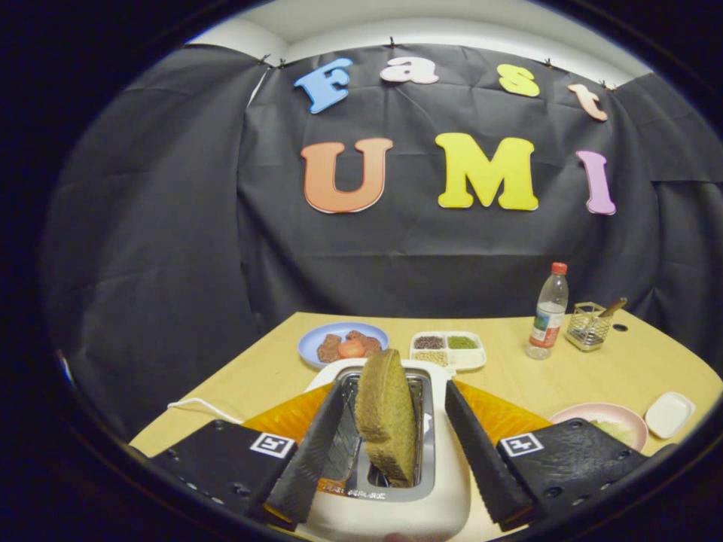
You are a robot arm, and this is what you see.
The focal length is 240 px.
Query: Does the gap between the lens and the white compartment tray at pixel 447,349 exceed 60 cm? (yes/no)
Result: no
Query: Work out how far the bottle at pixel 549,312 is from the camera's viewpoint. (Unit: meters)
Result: Approximately 0.357 m.
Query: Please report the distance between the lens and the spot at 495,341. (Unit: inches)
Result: Roughly 19.2 in.
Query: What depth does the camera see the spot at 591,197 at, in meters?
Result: I'd estimate 0.563 m.
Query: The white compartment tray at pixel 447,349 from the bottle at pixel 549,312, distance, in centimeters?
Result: ~23.1 cm
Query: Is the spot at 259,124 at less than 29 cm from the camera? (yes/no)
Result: no
